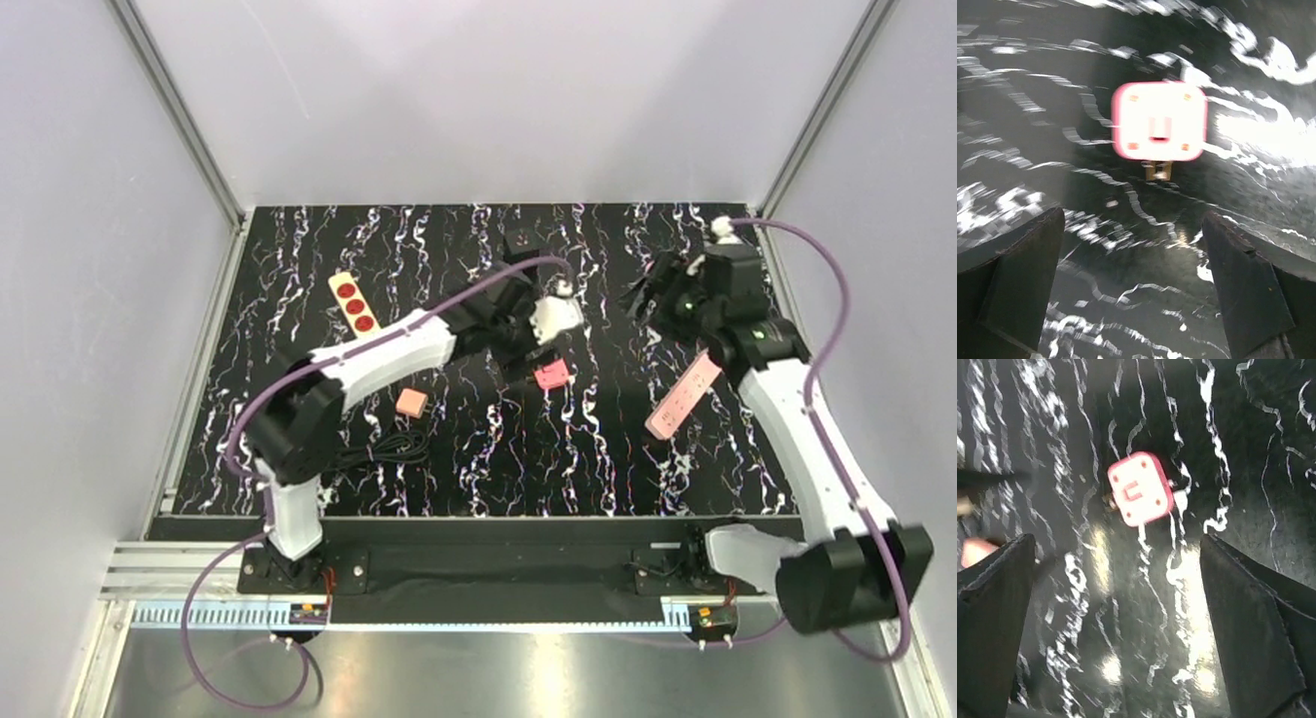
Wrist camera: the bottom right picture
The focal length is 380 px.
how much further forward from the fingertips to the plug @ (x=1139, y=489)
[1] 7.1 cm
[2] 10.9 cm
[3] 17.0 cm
3

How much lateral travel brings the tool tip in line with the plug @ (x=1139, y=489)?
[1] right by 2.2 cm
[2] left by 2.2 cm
1

